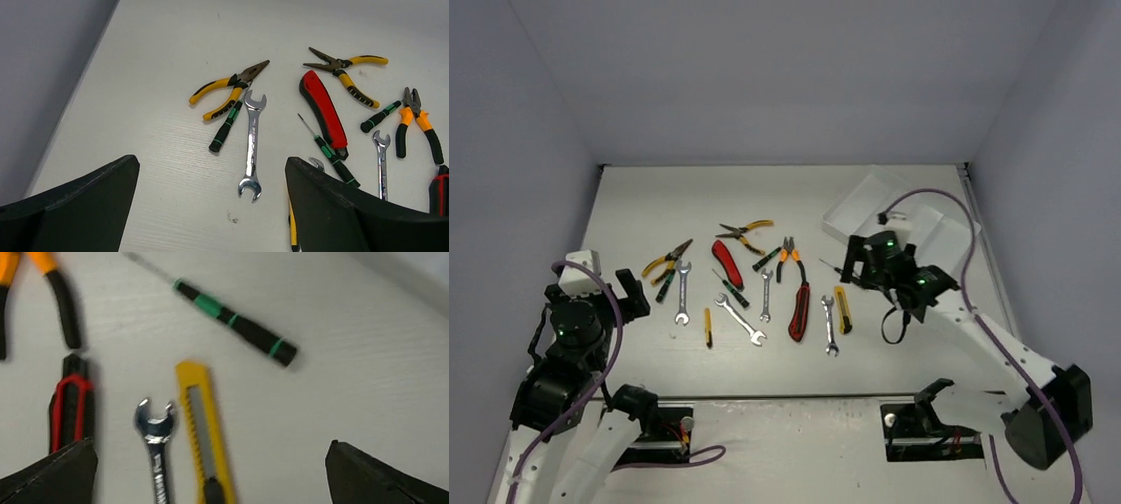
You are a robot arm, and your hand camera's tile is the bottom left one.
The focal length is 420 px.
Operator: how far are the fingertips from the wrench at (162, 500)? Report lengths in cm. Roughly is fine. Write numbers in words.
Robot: sixteen centimetres
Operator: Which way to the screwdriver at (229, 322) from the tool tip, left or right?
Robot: right
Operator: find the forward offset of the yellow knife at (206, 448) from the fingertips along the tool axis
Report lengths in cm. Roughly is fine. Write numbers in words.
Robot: eight centimetres
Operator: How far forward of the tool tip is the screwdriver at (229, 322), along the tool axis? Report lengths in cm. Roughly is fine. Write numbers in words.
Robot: fourteen centimetres
